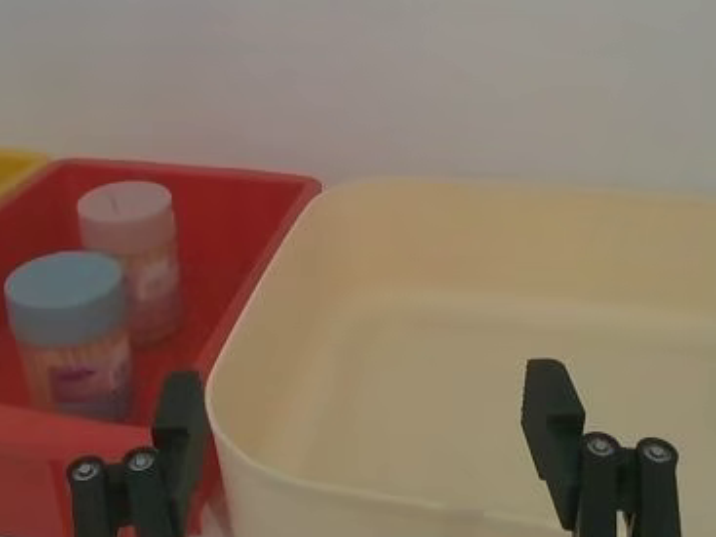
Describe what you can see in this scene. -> A red bin holding two small lidded containers sits to the left of an empty cream bin, with a bit of something yellow at the far left edge. Two black gripper fingers reach in from the bottom, and a plain pale wall is behind everything.
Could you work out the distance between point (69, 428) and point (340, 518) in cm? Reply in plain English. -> The 3D distance between point (69, 428) and point (340, 518) comes to 10.7cm.
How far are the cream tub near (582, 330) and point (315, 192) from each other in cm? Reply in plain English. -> The real-world distance between the cream tub near (582, 330) and point (315, 192) is approximately 16.8cm.
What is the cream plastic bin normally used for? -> Holding or storing things
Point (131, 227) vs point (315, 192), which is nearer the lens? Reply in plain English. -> In this photo, of point (131, 227) and point (315, 192), the one closer to the camera is point (131, 227).
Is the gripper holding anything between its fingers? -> No, there is nothing between the gripper's fingers.
